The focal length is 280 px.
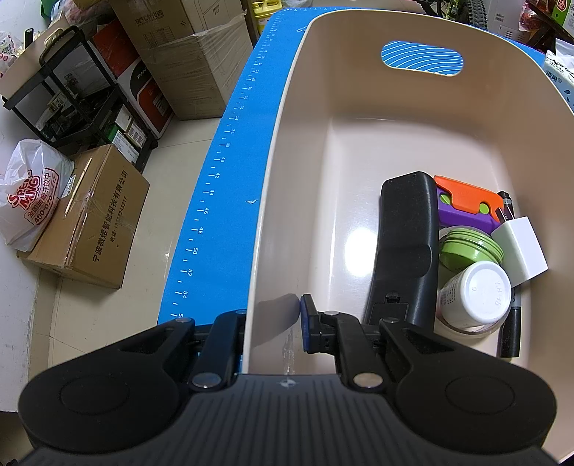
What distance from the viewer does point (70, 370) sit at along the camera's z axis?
0.163 feet

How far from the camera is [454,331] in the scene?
151mm

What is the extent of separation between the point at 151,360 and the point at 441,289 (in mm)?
176

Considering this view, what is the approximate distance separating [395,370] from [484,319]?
9.3cm

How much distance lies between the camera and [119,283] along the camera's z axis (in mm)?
726

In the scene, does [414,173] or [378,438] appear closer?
[378,438]

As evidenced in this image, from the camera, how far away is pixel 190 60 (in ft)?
2.335

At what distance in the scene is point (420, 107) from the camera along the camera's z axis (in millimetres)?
233

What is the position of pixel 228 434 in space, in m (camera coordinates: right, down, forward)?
(-0.011, 0.039, 0.042)

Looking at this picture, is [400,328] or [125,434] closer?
[125,434]

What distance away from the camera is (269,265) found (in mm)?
101

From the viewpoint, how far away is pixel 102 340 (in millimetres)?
676

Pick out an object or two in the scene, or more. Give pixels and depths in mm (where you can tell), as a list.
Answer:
- black marker [511,333]: 147 mm
- black remote [402,252]: 175 mm
- beige plastic bin [325,105]
- blue mat [229,171]: 258 mm
- plastic bag [27,200]
- white cube [520,248]: 140 mm

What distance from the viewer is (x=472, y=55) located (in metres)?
0.165

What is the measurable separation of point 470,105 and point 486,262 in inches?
7.02

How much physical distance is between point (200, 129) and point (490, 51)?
0.976 metres

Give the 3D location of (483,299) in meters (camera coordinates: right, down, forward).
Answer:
(0.110, 0.037, 0.123)

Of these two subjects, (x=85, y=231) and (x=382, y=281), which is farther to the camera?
(x=85, y=231)
